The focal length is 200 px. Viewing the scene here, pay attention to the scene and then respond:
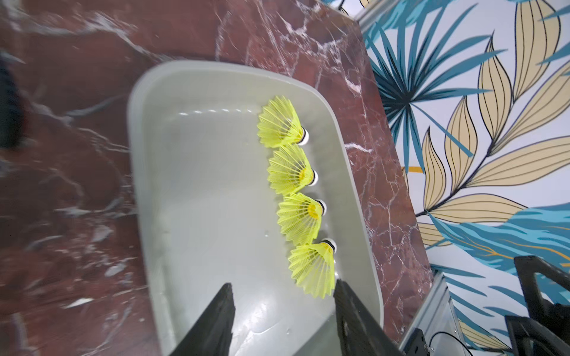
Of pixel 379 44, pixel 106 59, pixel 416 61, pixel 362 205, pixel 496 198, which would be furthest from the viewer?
pixel 379 44

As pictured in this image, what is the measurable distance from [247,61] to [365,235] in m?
0.300

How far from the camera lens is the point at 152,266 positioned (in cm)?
13.9

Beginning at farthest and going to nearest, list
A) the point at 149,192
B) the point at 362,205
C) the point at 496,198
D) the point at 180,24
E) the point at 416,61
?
the point at 416,61
the point at 496,198
the point at 362,205
the point at 180,24
the point at 149,192

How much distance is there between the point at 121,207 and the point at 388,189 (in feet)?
1.660

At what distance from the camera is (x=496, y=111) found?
0.437 metres

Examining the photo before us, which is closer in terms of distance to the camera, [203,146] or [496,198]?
[203,146]

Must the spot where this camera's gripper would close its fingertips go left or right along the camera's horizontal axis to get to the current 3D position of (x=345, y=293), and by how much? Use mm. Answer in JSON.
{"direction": "right", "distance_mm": 25}

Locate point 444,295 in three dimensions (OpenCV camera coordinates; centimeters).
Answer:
(44.6, 30.8, 55.3)

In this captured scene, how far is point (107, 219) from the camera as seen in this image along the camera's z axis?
0.176 meters

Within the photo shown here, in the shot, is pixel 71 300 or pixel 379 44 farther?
pixel 379 44

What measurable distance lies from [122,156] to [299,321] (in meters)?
0.275

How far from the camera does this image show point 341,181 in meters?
0.307

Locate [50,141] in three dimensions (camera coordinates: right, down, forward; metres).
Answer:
(-0.193, -0.028, 0.165)

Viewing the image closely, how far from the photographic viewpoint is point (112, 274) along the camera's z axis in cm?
17.1

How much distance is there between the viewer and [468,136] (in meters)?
0.479

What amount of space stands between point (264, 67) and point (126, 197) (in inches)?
10.11

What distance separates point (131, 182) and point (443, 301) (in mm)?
746

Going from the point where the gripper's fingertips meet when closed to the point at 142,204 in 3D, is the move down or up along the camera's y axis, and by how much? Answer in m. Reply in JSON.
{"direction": "up", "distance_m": 0.032}

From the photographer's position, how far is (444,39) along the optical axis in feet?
1.585

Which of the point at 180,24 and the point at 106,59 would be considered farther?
the point at 180,24

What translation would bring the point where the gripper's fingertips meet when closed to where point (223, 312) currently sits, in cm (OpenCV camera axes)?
(-2.3, -0.1, -1.8)

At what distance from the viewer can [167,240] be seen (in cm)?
19.3

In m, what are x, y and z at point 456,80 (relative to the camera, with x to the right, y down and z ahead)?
(0.414, -0.218, 0.478)

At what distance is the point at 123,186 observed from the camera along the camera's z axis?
0.614 ft

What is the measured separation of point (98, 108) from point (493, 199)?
2.390 ft

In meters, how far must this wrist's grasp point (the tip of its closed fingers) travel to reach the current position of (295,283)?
0.200
